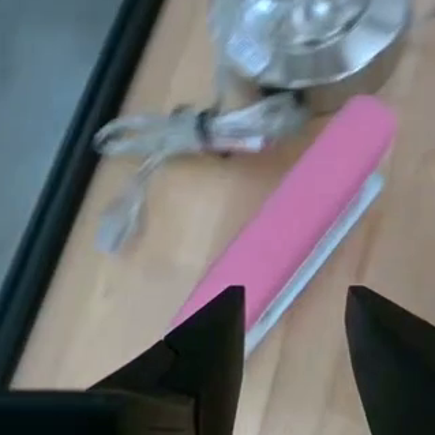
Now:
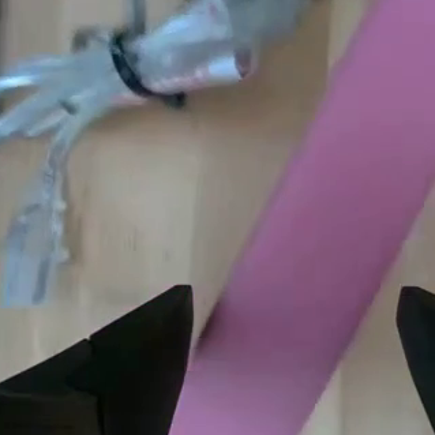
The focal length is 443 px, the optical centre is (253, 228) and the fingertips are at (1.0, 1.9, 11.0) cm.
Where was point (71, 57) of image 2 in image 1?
[170, 119]
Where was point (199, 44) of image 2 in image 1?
[245, 128]
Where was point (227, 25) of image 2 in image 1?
[262, 121]
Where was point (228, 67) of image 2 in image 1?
[257, 143]
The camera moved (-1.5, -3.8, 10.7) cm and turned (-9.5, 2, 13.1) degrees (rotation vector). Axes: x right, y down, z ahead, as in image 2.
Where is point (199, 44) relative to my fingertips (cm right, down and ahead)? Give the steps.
Same point in image 1: (245, 128)
Lens distortion: small, but the parallax is too slight for a reliable depth
Depth ≈ 14.0 cm
Right of the camera = (x - centre x) * depth / focal length = (199 - 253) * 14.0 / 443 = -1.7 cm
Down from the camera = (y - centre y) * depth / focal length = (44 - 228) * 14.0 / 443 = -5.8 cm
Offset = (right, down, depth) - fingertips = (-1.7, -5.8, 14.0) - (1.0, 1.9, 11.0) = (-2.7, -7.7, 3.0) cm
Would the fingertips close on that exact spot? no
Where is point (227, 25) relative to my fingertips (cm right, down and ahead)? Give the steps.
Same point in image 1: (262, 121)
Lens distortion: small, but the parallax is too slight for a reliable depth
Depth ≈ 13.7 cm
Right of the camera = (x - centre x) * depth / focal length = (227 - 253) * 13.7 / 443 = -0.8 cm
Down from the camera = (y - centre y) * depth / focal length = (25 - 228) * 13.7 / 443 = -6.3 cm
Offset = (right, down, depth) - fingertips = (-0.8, -6.3, 13.7) - (1.0, 1.9, 11.0) = (-1.8, -8.2, 2.7) cm
Would the fingertips close on that exact spot? no
